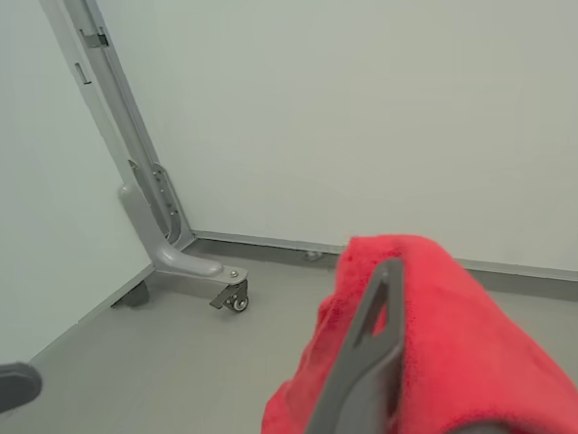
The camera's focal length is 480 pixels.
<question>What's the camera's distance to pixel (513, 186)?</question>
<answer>Approximately 28.2 inches.</answer>
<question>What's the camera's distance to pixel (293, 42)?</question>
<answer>Approximately 31.9 inches.</answer>
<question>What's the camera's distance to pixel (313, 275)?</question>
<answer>Approximately 41.6 inches.</answer>
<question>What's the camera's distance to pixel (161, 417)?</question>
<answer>Approximately 31.7 inches.</answer>
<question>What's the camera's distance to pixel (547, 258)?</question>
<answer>Approximately 29.0 inches.</answer>
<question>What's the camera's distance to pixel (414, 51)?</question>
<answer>Approximately 27.9 inches.</answer>
